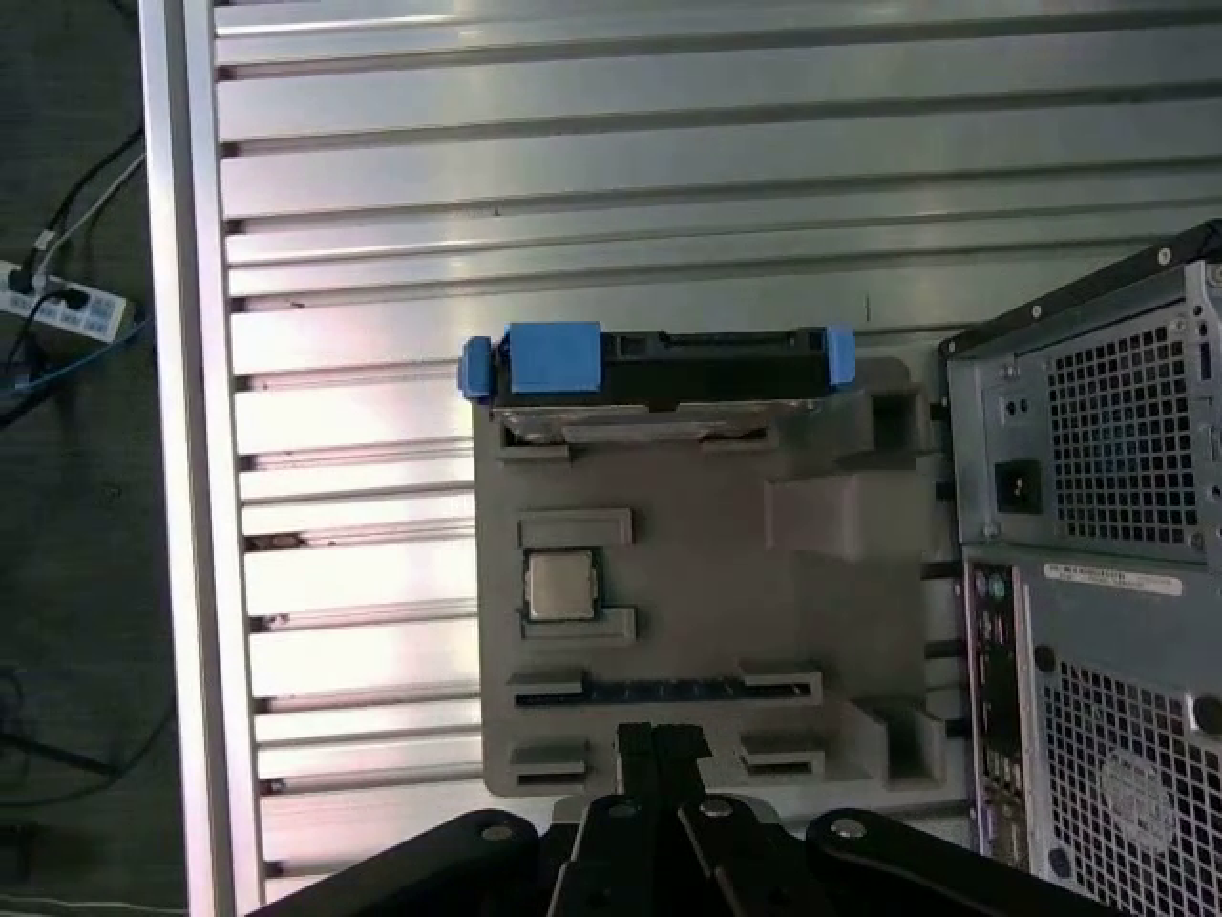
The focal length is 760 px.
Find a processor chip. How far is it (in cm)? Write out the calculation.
Location: (558, 587)
Edge pixels: (526, 586), (596, 586)
Size in the image = 596 − 526 = 70 px
Real size ≈ 3.3 cm
Distance from the camera = focal length × real size ÷ size in the image = 760 × 3.3 ÷ 70 = 35.8 cm
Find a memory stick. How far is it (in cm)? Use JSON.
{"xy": [659, 694], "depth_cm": 35.6}
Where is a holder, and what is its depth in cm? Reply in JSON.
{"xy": [841, 633], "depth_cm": 37.2}
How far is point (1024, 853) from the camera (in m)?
0.327
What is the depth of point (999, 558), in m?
0.336
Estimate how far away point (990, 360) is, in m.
0.362
